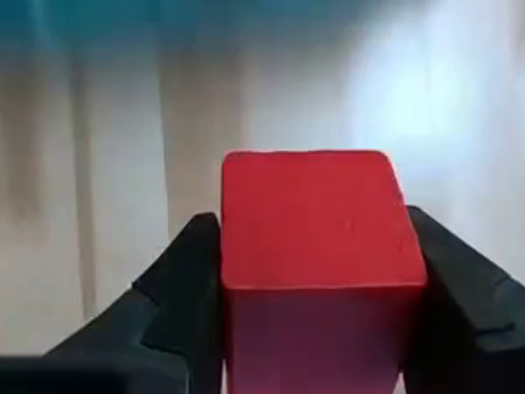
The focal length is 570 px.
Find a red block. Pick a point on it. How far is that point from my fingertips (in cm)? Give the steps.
Where the fingertips would meet: pixel (287, 240), depth: about 10.9 cm
Red block: pixel (322, 267), depth: about 7.8 cm
Ahead = object depth - fingertip depth = 7.8 - 10.9 = -3.1 cm
Right of the fingertips: about 0.2 cm
Down from the fingertips: about -0.2 cm
Total distance = sqrt(ahead^2 + right^2 + down^2) = sqrt((-3.1)^2 + 0.2^2 + (-0.2)^2) = 3.1 cm
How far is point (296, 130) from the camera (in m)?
0.27
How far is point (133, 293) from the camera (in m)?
0.07
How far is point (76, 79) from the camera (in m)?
0.28
